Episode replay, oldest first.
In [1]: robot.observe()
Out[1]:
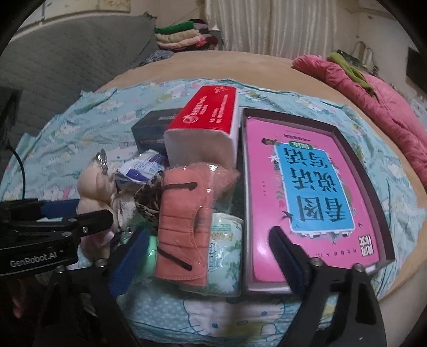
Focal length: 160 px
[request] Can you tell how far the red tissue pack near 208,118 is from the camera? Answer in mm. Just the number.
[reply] 171
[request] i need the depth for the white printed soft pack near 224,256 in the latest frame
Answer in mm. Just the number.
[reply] 131
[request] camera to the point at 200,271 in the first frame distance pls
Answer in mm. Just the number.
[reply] 108
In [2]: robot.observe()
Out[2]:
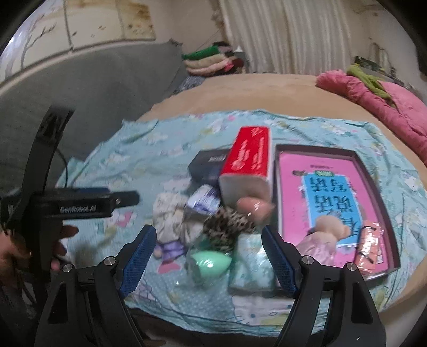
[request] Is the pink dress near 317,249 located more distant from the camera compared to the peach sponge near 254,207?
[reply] No
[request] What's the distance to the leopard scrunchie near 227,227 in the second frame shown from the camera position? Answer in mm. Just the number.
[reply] 210
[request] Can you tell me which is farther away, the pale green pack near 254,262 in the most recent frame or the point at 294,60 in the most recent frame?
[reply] point at 294,60 in the most recent frame
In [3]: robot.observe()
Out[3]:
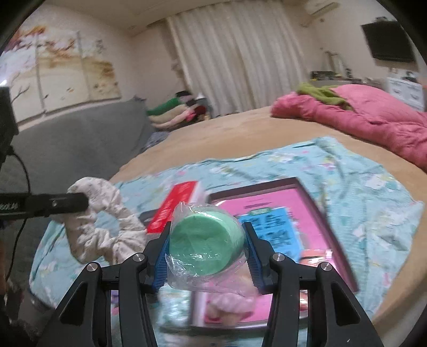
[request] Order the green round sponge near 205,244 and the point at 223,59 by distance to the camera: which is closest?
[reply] green round sponge near 205,244
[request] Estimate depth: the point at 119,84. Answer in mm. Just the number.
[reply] 1621
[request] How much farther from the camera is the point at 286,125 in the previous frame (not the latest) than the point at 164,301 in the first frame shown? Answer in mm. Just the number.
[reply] 349
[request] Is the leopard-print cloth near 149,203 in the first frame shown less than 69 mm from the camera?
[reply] No
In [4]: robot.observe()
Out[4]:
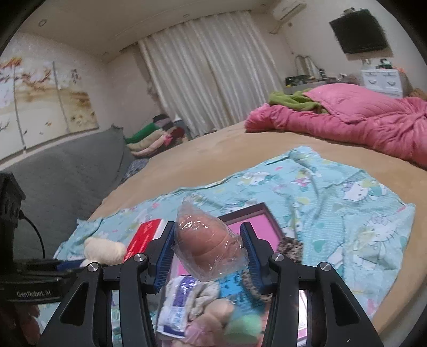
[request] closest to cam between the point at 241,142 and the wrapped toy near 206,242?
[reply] wrapped toy near 206,242
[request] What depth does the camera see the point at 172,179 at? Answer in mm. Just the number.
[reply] 830
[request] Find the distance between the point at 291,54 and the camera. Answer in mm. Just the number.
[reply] 2256
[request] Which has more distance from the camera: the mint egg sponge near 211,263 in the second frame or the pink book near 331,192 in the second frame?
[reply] pink book
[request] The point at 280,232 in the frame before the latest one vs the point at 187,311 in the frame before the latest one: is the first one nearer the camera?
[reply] No
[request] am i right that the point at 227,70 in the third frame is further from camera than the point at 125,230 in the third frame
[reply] Yes
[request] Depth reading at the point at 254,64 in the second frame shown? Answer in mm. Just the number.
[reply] 2124
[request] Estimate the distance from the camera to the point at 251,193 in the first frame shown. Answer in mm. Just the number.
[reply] 203
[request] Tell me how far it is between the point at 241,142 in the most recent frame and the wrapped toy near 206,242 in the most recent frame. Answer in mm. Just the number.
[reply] 964
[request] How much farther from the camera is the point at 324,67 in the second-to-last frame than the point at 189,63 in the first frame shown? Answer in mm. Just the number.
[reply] 1293
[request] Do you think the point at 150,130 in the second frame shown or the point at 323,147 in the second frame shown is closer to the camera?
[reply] point at 323,147 in the second frame shown
